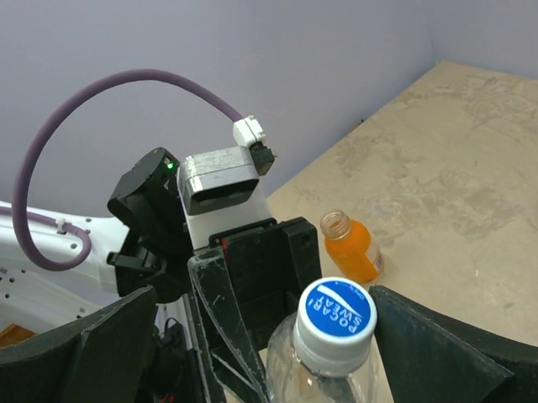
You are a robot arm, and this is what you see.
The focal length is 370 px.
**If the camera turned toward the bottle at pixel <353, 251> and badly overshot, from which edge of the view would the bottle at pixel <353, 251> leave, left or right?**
left

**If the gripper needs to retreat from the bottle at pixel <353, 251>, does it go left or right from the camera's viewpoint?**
left

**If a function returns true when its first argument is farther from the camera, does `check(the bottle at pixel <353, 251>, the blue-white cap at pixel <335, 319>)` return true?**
yes

